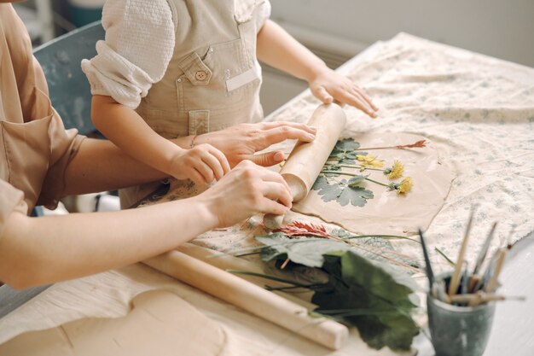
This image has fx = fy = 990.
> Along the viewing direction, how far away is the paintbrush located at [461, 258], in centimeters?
120.9 centimeters
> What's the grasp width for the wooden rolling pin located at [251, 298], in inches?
1.4 inches
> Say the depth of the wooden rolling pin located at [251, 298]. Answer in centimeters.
134.5 centimeters
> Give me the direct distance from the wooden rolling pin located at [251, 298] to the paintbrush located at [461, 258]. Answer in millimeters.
299 millimeters
